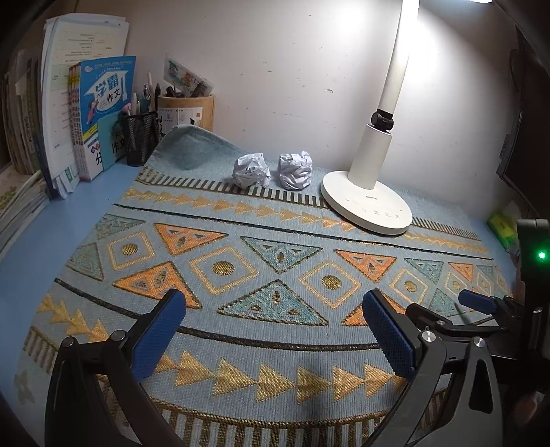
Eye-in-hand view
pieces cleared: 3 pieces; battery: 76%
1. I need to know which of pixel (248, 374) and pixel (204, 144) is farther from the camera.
Pixel (204, 144) is further.
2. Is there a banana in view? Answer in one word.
No
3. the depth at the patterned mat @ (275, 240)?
It's 219 mm away.
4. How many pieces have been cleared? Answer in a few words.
3 pieces
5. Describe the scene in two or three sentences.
A table covered with a patterned grey-blue cloth stands against a pale wall, with two crumpled white paper balls and a white lamp near the back. Books, papers and pen holders are on the left. Black gripper jaws with blue pads reach in from the front.
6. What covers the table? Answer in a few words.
A patterned cloth
